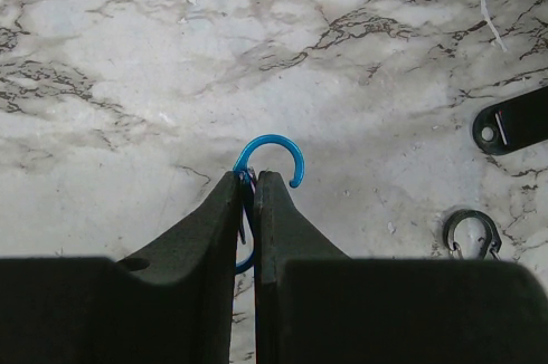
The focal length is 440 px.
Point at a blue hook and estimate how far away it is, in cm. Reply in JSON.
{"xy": [268, 139], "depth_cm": 18.4}
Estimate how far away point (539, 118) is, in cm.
18.6
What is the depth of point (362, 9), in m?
0.188
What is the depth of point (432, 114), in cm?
18.8
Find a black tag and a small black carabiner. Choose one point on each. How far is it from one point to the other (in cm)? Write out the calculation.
Black tag: at (515, 124), depth ~ 18.6 cm
Small black carabiner: at (492, 243), depth ~ 18.2 cm
Gap across the image ~ 5.1 cm
Depth gap = 18.6 - 18.2 = 0.4 cm
Total distance = sqrt(gap across the image**2 + depth gap**2) = sqrt(5.1**2 + 0.4**2) = 5.1 cm
